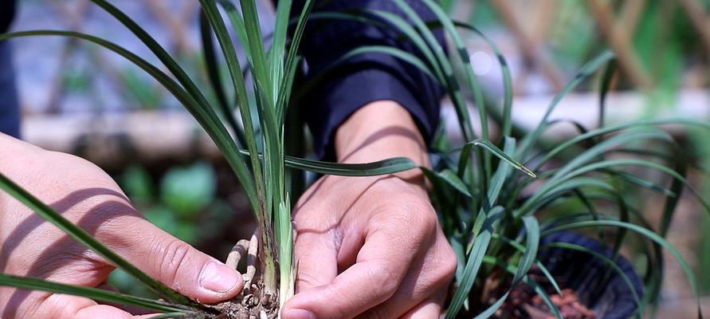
When you look at this photo, can you tell me which of the two, the surface at <304, 236> or the green leaf located at <217, 77>, is positioned farther away from the camera that took it?
(A) the surface at <304, 236> (B) the green leaf located at <217, 77>
Answer: B
Out of the surface at <336, 72> and the exposed root located at <251, 261>, which is closer in?
(A) the exposed root located at <251, 261> (B) the surface at <336, 72>
Answer: A
Range to the surface at <337, 37>?
(A) 63.8 cm (B) 39.9 cm
Answer: A
How far from the camera would you say the surface at <279, 74> is?
(A) 25.5 cm (B) 50.8 cm
Answer: B
